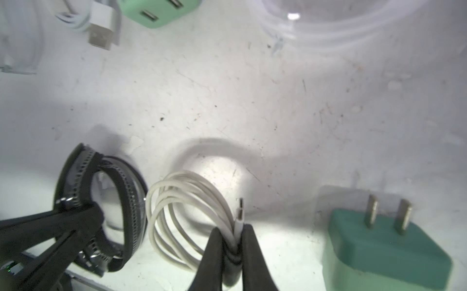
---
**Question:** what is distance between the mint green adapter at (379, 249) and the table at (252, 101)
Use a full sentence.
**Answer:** Between the mint green adapter at (379, 249) and the table at (252, 101), the distance is 3.6in.

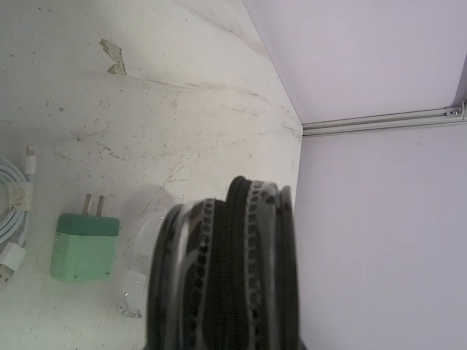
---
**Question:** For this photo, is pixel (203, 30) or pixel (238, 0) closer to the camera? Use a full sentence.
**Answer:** Between pixel (203, 30) and pixel (238, 0), the one that comes first in depth is pixel (203, 30).

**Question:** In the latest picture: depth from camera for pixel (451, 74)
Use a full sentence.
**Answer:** The scene depth at pixel (451, 74) is 23.6in.

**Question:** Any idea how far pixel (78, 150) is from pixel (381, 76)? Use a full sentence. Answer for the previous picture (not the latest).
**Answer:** The real-world distance between pixel (78, 150) and pixel (381, 76) is approximately 7.6in.

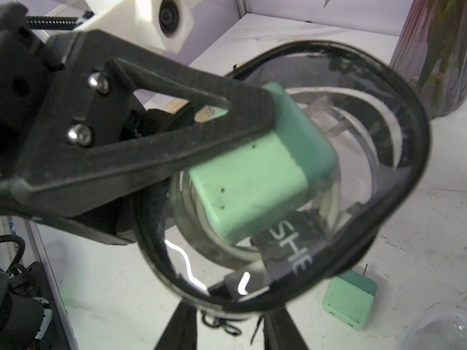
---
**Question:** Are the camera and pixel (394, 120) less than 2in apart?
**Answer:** No.

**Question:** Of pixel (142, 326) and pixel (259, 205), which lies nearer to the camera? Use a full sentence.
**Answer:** Measured from the camera, the closer of pixel (142, 326) and pixel (259, 205) is pixel (259, 205).

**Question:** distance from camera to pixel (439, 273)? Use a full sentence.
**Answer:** Seen from the camera, pixel (439, 273) lies at a depth of 10.8in.

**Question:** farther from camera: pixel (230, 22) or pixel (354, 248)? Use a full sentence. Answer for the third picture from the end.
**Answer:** Of pixel (230, 22) and pixel (354, 248), the more remote from the camera is pixel (230, 22).

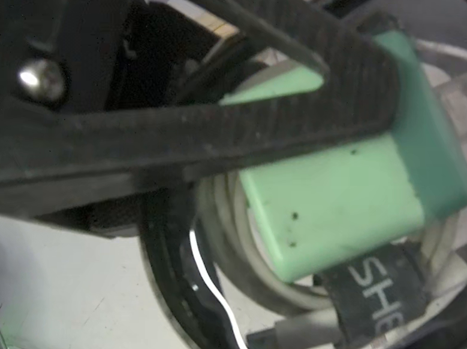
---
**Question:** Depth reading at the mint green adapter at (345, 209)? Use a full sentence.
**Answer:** The camera sees the mint green adapter at (345, 209) at a depth of 3.1in.

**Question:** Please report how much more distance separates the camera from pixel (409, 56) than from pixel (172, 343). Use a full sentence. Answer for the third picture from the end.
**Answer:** The depth of pixel (409, 56) minus the depth of pixel (172, 343) comes out to 20.4in.

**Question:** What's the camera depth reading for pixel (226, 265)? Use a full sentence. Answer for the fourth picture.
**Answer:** Along the camera's viewing axis, pixel (226, 265) is 3.5in out.

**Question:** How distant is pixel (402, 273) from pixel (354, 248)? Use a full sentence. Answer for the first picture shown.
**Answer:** The direct distance between pixel (354, 248) and pixel (402, 273) works out to 0.8in.

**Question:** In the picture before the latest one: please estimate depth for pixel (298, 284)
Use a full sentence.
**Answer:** The z-distance from the camera to pixel (298, 284) is 2.8in.

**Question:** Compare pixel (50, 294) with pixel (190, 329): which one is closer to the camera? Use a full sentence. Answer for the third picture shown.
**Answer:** Comparing pixel (50, 294) and pixel (190, 329), the smaller distance from the camera belongs to pixel (190, 329).

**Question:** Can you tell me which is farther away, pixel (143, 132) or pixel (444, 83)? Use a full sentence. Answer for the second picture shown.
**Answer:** From the camera's viewpoint, the farther of pixel (143, 132) and pixel (444, 83) is pixel (444, 83).

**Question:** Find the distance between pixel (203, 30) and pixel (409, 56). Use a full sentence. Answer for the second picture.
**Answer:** Measured point to point, pixel (203, 30) and pixel (409, 56) are 17.8in apart.

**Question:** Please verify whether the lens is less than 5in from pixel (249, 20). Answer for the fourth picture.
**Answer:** Yes.

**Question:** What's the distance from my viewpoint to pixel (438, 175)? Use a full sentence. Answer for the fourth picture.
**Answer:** The photo places pixel (438, 175) at a depth of 3.0in.

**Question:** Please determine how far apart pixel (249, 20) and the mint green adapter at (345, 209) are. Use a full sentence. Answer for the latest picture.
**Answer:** The straight-line distance between pixel (249, 20) and the mint green adapter at (345, 209) is 1.6in.

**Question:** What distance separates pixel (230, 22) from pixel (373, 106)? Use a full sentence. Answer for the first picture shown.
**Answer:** Between pixel (230, 22) and pixel (373, 106), the distance is 3.6in.

